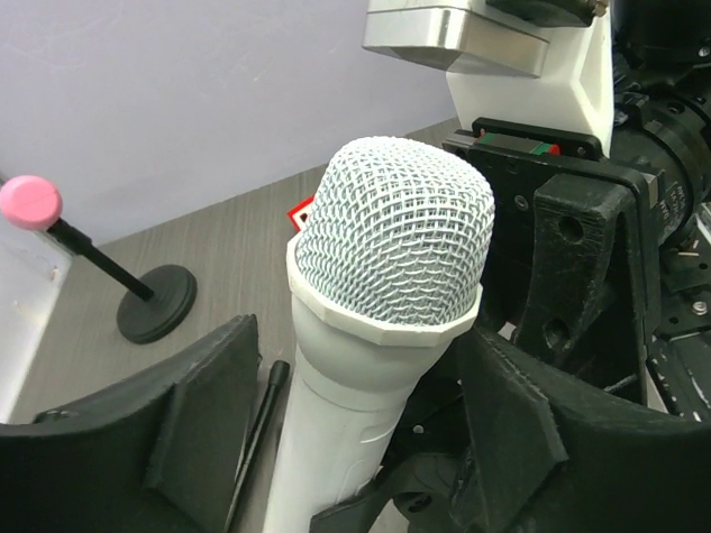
The surface at [673, 139] lies at roughly 16 cm from the camera.
The z-distance from the camera to the white mic @ [328, 419] is 13 cm.
Of the two, the surface at [568, 370] and the surface at [363, 205], the farther is the surface at [568, 370].
The real-world distance between the surface at [681, 62] and the white mic @ [328, 419] is approximately 17 cm.
Of the two, the surface at [696, 367] and the surface at [637, 443], the one nearest the camera is the surface at [637, 443].
